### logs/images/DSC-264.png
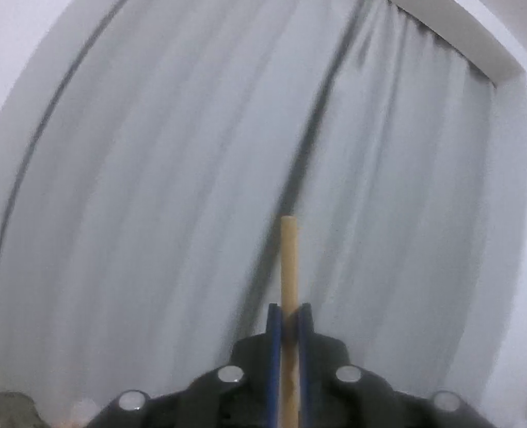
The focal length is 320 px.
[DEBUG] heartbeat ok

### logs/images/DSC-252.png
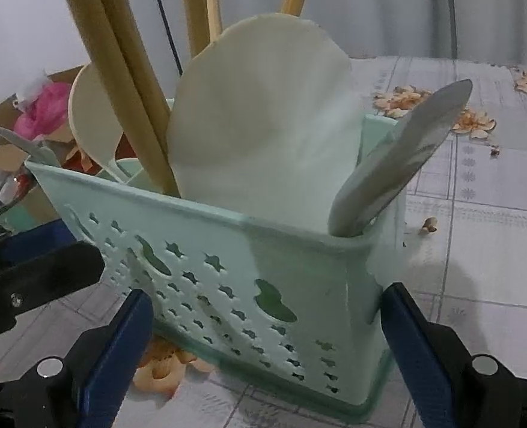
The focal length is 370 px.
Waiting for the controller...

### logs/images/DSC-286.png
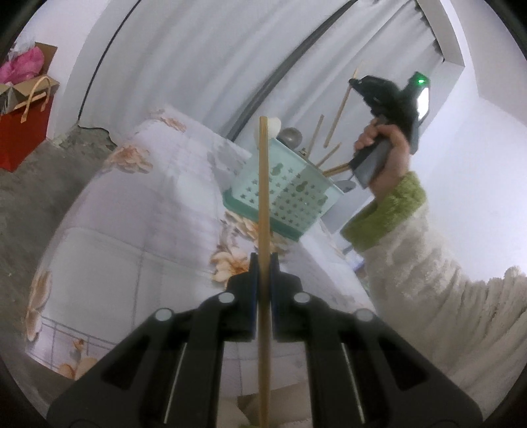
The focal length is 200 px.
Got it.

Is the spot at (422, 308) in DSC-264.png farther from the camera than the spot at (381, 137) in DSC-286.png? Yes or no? Yes
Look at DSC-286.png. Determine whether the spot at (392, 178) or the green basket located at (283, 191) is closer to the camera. The spot at (392, 178)
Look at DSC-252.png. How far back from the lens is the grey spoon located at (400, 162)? 3.0 inches
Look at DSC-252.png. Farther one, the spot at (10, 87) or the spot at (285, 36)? The spot at (10, 87)
